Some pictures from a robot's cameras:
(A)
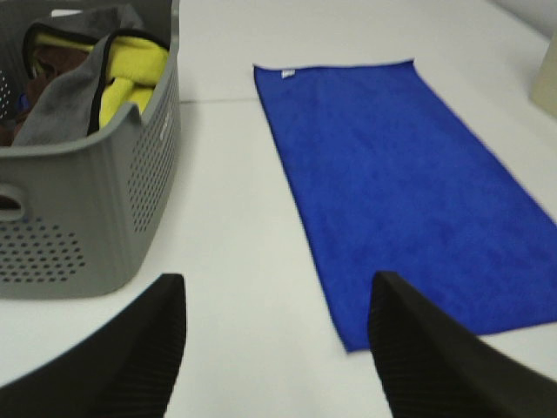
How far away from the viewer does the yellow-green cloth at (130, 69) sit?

55.2 centimeters

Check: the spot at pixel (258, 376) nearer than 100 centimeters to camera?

yep

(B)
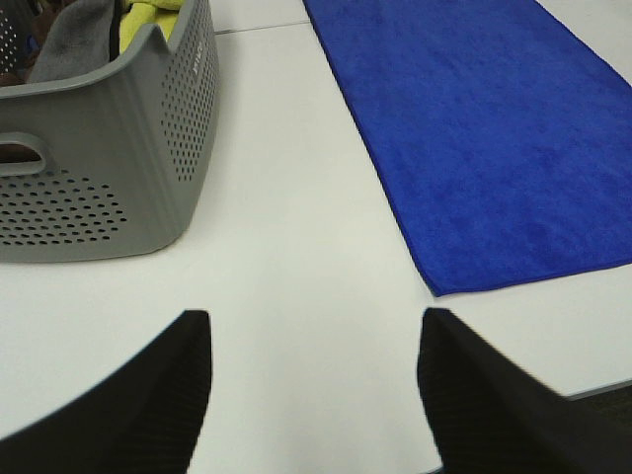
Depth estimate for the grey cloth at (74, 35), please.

49.3 centimeters

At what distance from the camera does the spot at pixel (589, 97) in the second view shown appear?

56.5 centimeters

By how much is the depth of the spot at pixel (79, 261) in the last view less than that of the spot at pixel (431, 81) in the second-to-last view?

37.4 centimeters

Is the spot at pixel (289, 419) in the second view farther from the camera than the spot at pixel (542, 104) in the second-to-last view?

nope

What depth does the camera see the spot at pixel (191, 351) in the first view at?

41.0 centimeters

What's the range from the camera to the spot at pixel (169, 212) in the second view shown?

41.9 centimeters

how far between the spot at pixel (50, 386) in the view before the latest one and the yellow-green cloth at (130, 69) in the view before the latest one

54.1 centimeters

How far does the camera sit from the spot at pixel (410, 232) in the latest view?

45.2 centimeters

